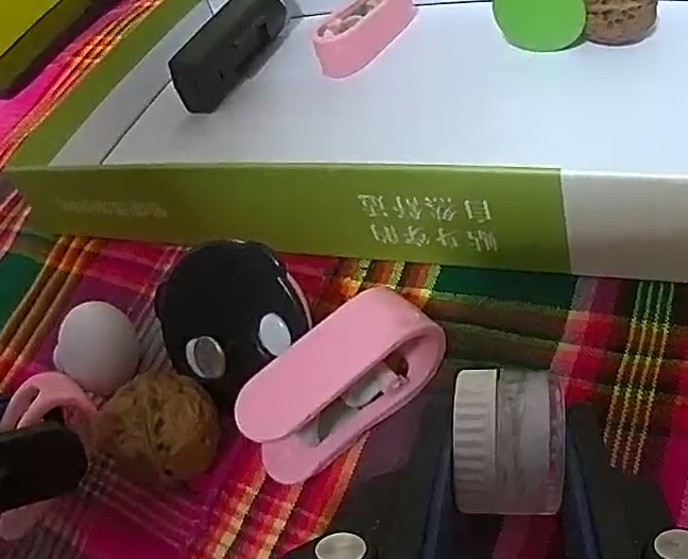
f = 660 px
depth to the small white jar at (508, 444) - 4.2 inches
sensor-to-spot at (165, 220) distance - 8.0 inches
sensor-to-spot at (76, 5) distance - 16.8 inches
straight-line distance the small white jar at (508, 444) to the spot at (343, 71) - 7.1 inches
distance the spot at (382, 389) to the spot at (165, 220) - 3.9 inches
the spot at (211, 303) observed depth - 6.3 inches
